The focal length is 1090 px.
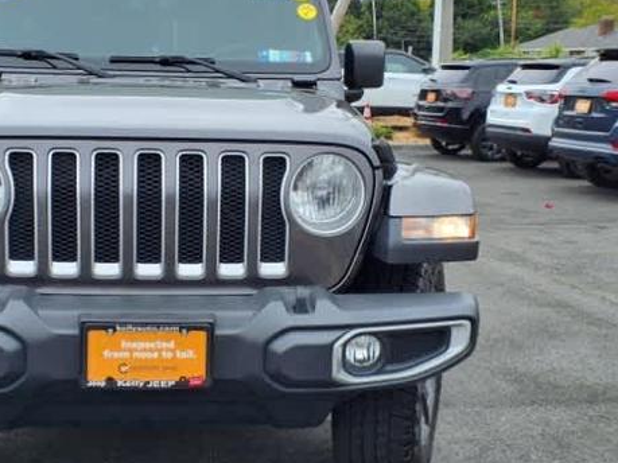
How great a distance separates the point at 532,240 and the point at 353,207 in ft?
21.7

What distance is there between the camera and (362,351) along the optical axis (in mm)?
3066

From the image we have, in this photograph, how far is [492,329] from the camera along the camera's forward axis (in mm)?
6279

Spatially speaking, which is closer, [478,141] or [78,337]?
[78,337]

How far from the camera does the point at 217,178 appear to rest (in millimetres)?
3079

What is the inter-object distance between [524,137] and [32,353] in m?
12.1

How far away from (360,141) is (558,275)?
5076mm

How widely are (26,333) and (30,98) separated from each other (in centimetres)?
96

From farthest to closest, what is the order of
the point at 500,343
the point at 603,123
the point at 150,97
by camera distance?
the point at 603,123
the point at 500,343
the point at 150,97

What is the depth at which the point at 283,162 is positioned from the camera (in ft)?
10.3

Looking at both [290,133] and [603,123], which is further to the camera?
[603,123]

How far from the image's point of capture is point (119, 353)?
2.91 metres

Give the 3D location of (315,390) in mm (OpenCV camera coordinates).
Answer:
(17, 438, 3013)

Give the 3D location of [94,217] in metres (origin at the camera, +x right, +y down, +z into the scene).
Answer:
(-0.60, -0.04, 3.02)

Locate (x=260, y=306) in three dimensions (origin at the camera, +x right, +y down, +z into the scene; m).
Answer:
(-0.13, 0.21, 3.03)

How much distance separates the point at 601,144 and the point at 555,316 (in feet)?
18.8

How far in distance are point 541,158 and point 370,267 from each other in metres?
12.9

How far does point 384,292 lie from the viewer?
3.42 meters

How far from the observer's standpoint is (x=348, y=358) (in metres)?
3.04

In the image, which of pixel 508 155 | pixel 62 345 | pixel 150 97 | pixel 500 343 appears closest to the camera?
pixel 62 345

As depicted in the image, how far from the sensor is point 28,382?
2.89m

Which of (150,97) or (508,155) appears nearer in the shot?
(150,97)

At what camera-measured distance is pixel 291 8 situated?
187 inches
